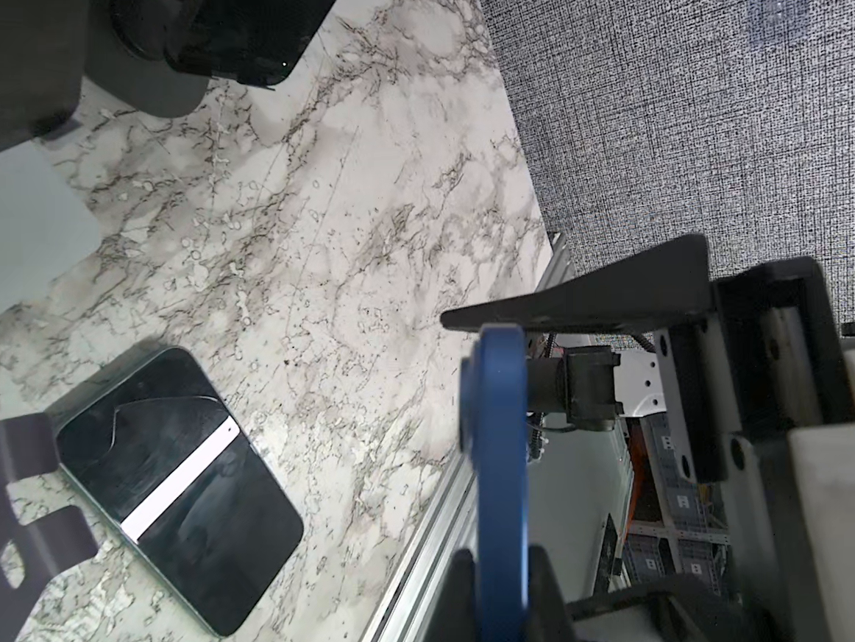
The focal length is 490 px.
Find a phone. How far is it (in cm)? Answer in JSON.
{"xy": [158, 453], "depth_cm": 24.9}
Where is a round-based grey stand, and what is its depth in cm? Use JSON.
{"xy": [139, 79], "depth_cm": 26.1}
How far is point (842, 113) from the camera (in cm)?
62.4
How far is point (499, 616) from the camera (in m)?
0.07
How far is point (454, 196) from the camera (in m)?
0.54
